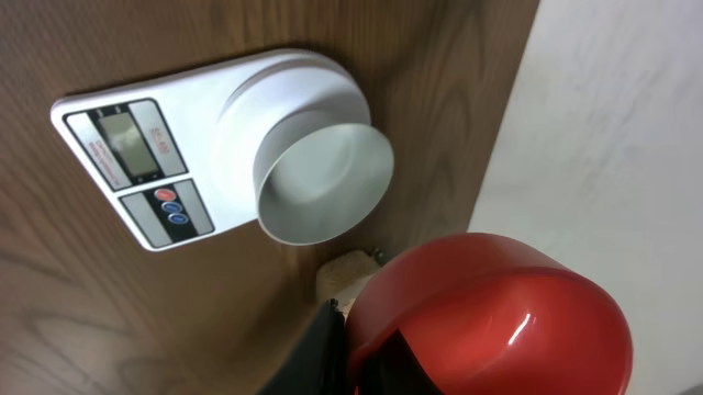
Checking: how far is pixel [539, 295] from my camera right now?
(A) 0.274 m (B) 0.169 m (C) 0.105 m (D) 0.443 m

C

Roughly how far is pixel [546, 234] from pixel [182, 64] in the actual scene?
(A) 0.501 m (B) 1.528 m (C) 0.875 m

A

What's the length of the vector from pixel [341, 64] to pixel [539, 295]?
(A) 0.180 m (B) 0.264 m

B

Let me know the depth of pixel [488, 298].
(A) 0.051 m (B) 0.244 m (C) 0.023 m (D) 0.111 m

D

